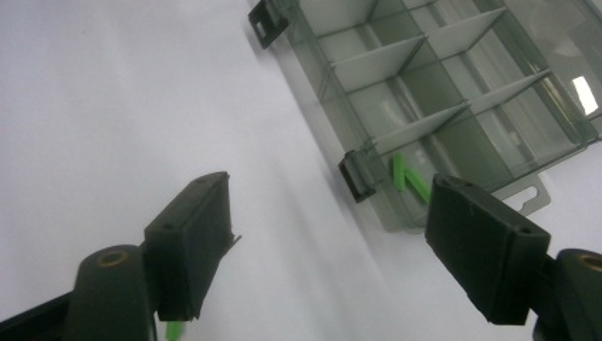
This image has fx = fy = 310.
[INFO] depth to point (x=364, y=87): 8.4 in
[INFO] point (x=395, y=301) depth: 7.0 in
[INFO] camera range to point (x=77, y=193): 6.8 in
